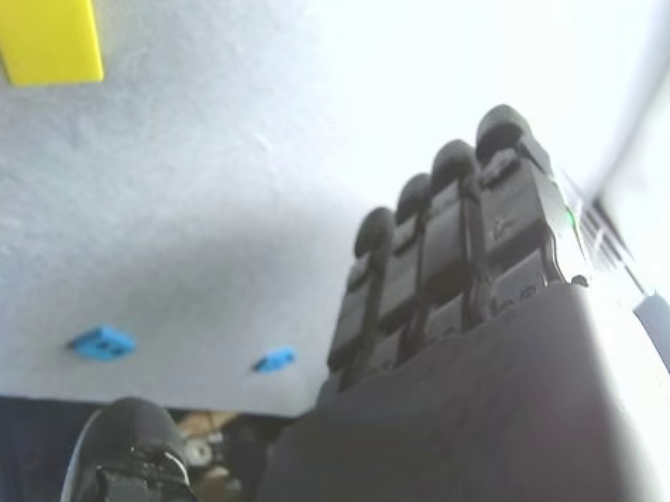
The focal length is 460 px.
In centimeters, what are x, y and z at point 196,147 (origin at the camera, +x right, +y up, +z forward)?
(-6.9, 5.2, 24.9)

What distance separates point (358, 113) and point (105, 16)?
140mm

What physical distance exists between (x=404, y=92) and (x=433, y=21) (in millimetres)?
43

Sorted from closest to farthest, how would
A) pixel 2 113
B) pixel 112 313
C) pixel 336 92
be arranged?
1. pixel 2 113
2. pixel 336 92
3. pixel 112 313

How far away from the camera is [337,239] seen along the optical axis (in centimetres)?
39.5

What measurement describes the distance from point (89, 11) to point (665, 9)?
387 mm

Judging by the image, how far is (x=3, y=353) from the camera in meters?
0.32

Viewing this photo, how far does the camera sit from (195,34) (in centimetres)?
20.1

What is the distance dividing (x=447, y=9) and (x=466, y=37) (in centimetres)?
2.8

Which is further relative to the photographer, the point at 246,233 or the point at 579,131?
the point at 579,131

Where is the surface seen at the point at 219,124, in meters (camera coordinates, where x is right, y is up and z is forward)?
(-0.057, 0.062, 0.243)

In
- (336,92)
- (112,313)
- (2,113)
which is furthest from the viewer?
(112,313)

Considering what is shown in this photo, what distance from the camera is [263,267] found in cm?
38.1

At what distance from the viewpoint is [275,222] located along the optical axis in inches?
13.16

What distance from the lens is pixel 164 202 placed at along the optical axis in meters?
0.27

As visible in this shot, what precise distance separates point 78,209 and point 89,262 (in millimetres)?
49

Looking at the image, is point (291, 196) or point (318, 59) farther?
point (291, 196)

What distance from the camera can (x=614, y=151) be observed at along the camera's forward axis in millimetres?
526

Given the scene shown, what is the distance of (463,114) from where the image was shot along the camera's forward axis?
1.088 feet

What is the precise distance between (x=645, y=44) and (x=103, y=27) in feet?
1.29

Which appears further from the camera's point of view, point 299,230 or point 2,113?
point 299,230

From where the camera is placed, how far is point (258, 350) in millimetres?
537

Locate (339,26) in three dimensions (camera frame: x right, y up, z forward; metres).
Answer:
(0.003, 0.104, 0.228)
